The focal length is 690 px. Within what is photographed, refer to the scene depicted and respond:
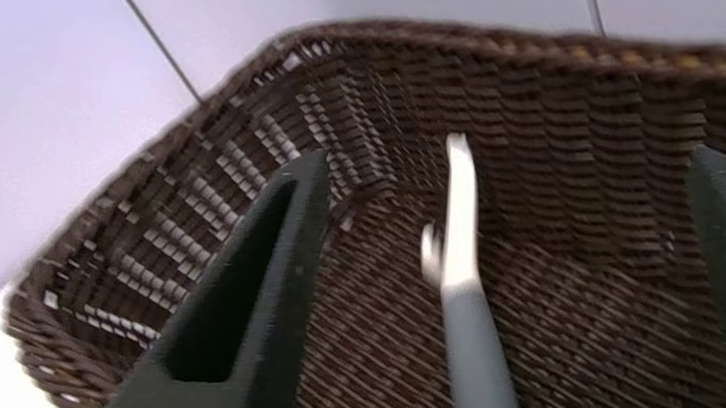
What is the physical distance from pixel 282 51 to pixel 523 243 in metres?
0.163

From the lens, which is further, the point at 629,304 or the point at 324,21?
the point at 324,21

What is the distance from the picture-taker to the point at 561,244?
1.082ft

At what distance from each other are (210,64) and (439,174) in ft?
0.756

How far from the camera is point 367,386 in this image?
319 mm

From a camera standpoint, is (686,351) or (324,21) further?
(324,21)

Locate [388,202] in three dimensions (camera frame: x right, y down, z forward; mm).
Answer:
(16, 0, 410)

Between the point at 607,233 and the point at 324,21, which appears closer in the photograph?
the point at 607,233

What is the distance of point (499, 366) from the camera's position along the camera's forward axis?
287 mm

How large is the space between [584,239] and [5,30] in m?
0.394

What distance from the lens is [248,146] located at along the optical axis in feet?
1.220

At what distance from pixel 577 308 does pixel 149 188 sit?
0.211 meters

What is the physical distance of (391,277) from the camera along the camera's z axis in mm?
372

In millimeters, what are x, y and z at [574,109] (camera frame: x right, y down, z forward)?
(85, -38, 268)

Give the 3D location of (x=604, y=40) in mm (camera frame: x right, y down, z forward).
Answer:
(92, -62, 252)

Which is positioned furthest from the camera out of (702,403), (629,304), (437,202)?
(437,202)

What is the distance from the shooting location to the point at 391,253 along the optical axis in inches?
15.22

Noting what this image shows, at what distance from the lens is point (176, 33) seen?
20.50 inches

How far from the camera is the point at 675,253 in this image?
0.279 m

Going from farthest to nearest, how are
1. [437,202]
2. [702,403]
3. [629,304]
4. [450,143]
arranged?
[437,202] → [450,143] → [629,304] → [702,403]

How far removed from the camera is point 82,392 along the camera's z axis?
24.9 centimetres

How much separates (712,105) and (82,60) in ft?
1.420

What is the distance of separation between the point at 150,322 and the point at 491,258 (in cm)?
17.1
